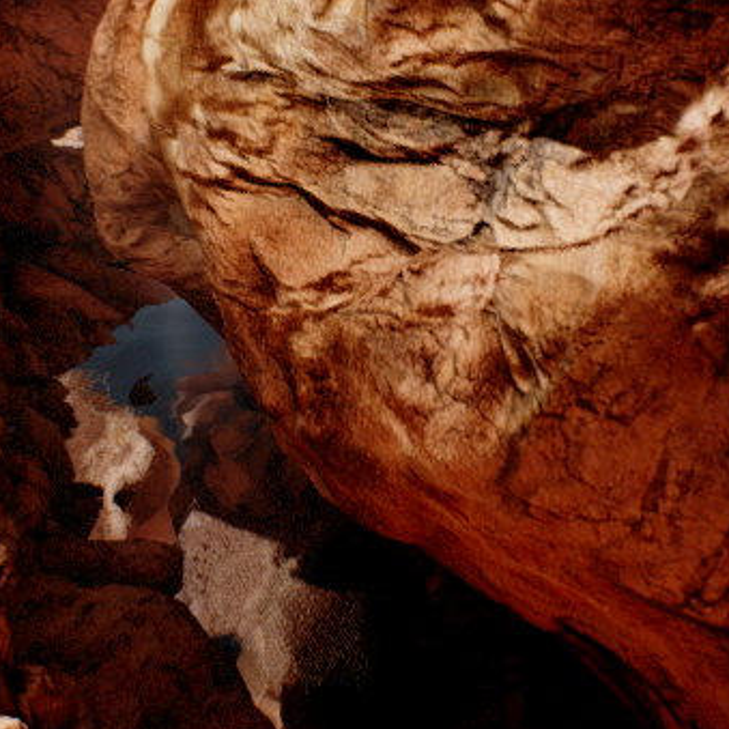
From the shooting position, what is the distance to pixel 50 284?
40439mm

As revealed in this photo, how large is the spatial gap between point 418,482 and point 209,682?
10.8 meters

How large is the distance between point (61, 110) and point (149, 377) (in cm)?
1525

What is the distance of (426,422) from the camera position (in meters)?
12.6

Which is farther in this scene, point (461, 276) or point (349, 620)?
point (349, 620)

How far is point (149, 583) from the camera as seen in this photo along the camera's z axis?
91.9ft

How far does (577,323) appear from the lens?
36.6 feet

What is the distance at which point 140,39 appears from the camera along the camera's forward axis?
617 inches

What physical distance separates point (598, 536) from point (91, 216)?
146ft

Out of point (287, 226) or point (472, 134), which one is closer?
point (472, 134)

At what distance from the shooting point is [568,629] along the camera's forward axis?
1453 cm

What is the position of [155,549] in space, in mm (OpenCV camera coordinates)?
(-8298, 7020, 29102)

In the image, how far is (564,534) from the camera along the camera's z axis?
1219 centimetres

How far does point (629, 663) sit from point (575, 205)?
27.6 ft

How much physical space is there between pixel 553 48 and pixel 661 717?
1250cm

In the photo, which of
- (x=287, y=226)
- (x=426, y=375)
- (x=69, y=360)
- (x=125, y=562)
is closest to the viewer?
(x=426, y=375)

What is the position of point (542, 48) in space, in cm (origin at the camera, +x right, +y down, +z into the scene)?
(339, -600, 1218)

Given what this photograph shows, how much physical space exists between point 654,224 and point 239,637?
22.8m

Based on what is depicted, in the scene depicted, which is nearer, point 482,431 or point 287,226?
point 482,431

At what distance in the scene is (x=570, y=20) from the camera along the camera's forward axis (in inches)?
467

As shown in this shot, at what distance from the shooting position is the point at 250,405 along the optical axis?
1542 inches

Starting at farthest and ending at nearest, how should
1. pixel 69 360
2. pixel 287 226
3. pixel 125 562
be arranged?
pixel 69 360, pixel 125 562, pixel 287 226

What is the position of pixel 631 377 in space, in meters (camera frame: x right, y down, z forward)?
(4.22, 0.11, 11.15)
